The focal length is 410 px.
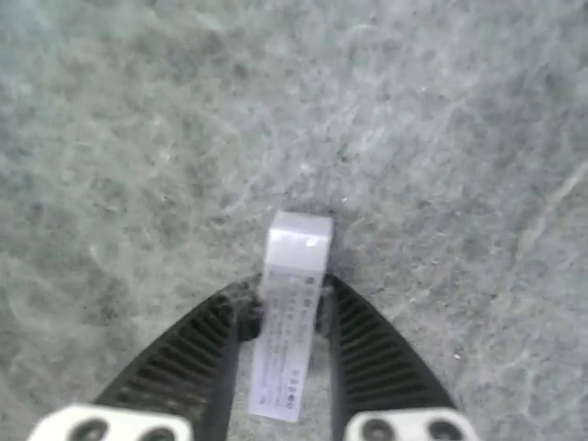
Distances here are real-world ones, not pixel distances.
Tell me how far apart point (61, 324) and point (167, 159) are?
0.066 m

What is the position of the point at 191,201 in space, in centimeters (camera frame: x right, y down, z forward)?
(-3.1, -0.5, 11.6)

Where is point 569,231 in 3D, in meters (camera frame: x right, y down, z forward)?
(0.075, 0.003, 0.118)

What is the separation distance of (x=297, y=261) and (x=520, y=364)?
0.274ft

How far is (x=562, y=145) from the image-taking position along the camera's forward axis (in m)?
0.110

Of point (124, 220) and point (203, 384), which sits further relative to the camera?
point (124, 220)

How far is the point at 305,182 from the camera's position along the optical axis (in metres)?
0.114

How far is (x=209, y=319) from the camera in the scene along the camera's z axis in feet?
0.349

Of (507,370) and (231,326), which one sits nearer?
(231,326)

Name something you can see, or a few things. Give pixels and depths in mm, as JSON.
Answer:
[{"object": "small white labelled eraser", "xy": [296, 245], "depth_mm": 105}]

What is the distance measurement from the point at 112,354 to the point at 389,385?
0.093 meters

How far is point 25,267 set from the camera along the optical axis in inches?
4.91

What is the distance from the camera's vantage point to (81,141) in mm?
111

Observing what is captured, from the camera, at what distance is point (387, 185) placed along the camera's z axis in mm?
114

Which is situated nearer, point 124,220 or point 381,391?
point 381,391

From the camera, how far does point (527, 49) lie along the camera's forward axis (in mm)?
102

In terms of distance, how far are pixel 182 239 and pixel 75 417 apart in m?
0.055

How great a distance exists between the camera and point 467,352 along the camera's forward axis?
0.431 ft
